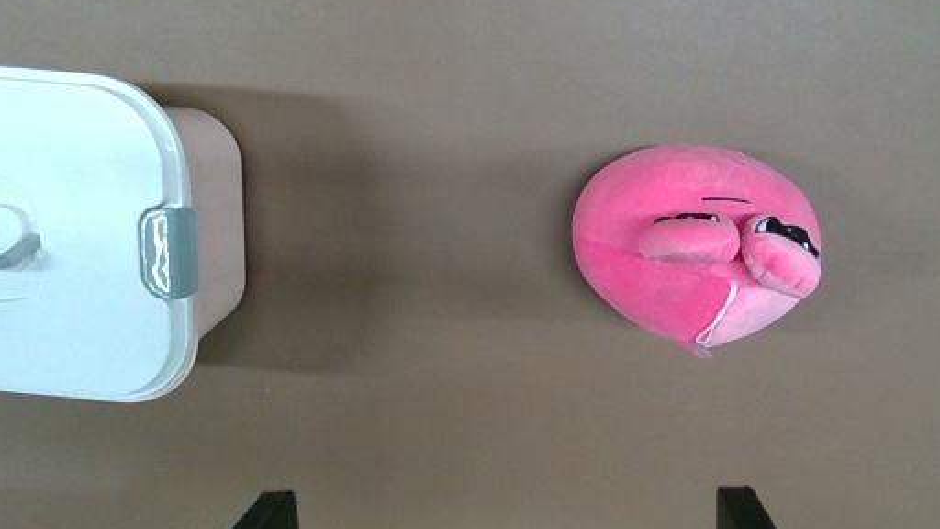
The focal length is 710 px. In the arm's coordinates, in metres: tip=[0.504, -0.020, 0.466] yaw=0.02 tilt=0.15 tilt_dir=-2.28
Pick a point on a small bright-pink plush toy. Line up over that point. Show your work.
Small bright-pink plush toy: at (694, 239)
Spot straight below the gripper: (588, 202)
Gap right in the image: about 0.070 m
Gap up in the image: about -0.002 m
Image right, in the arm's axes = (cos(yaw), sin(yaw)) = (cos(0.02), sin(0.02)) = (1.000, 0.020)
Image up, in the arm's axes = (-sin(yaw), cos(yaw)) = (-0.020, 1.000)
Move = gap right * image right + gap up * image up = 0.070 * (1.000, 0.020) + (-0.002) * (-0.020, 1.000) = (0.070, -0.001) m
Goal = tip + move = (0.504, -0.020) + (0.070, -0.001) = (0.574, -0.021) m
Distance to move = sqrt(0.070^2 + (-0.001)^2) = 0.070 m
Lined up before moving (within 0.02 m)? 0.070 >= 0.02, so no
